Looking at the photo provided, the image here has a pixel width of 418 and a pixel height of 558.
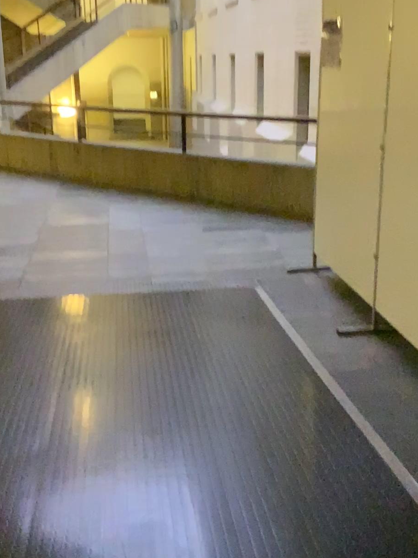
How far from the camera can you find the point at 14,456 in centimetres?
262

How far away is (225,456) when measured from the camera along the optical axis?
262cm

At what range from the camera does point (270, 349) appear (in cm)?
372

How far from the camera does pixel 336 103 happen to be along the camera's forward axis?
4532 millimetres

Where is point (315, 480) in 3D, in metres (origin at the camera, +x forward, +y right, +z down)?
(2.45, 0.35, 0.66)

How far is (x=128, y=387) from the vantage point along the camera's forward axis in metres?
3.24

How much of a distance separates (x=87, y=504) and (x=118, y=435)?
0.48 metres

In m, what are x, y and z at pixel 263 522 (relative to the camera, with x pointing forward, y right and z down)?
(2.23, 0.16, 0.73)

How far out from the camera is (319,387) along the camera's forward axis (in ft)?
10.5

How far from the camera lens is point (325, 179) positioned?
15.7 ft

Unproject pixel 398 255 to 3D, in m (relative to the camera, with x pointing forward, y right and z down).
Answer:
(3.74, 0.96, -0.12)

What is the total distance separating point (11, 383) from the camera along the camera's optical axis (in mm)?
3257

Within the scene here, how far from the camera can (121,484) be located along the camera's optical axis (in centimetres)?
244
